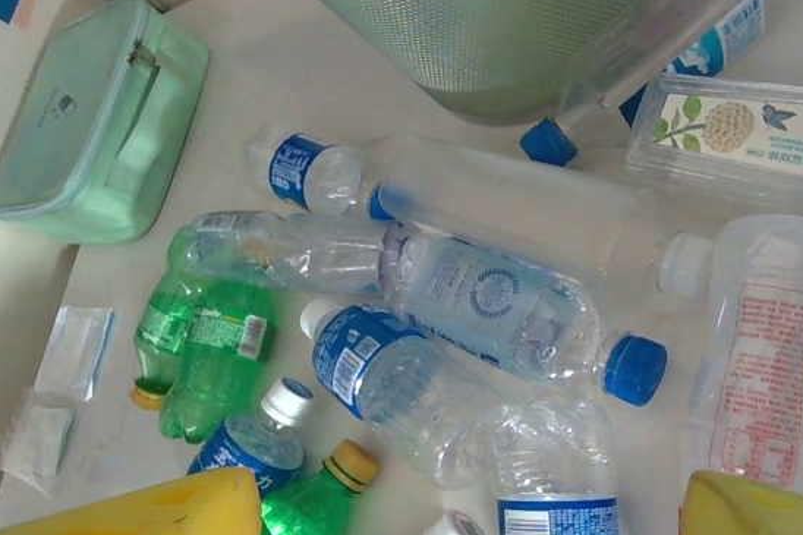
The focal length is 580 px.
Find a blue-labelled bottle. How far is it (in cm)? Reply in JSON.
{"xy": [258, 441], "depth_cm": 37.0}
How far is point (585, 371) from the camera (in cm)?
28.2
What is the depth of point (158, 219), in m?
0.619
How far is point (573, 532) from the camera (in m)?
0.250
